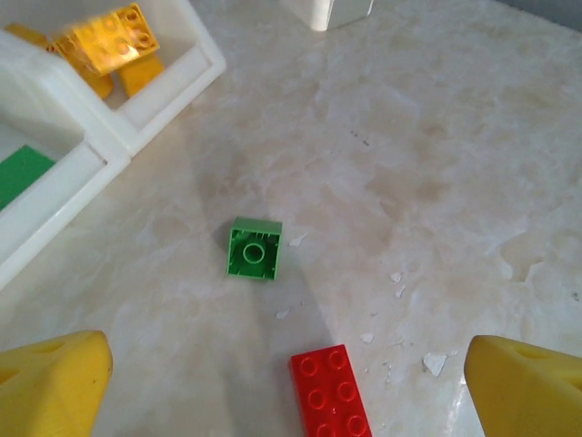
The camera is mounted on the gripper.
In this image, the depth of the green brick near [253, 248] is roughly 226mm.
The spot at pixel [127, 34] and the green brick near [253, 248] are 180mm apart.
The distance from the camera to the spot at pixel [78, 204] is 218mm.
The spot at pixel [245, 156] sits 287mm from the camera.
